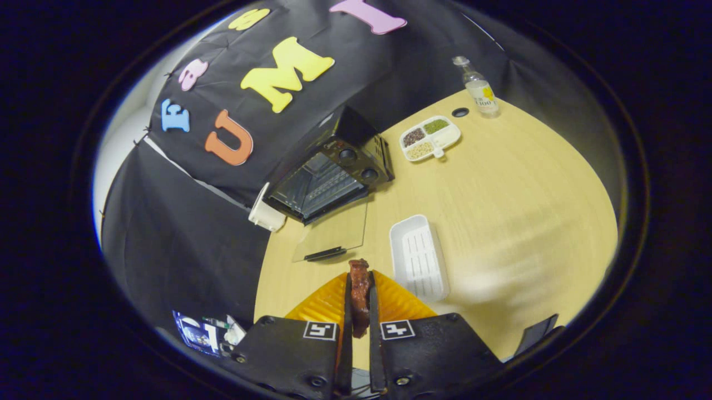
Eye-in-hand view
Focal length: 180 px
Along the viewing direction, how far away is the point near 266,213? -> ~72.4 centimetres.
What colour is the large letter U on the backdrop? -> Orange
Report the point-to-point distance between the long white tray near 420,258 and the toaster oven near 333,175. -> ~41.8 centimetres.
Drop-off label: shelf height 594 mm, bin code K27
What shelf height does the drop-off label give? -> 594 mm
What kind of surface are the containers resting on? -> A light wooden table
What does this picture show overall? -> A gripper holds a reddish-brown item in front of a table with an open black oven, white containers and a bottle, with colourful letters on a dark backdrop.
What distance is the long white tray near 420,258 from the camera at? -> ~27.1 centimetres.
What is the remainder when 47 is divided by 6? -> The remainder is 5.
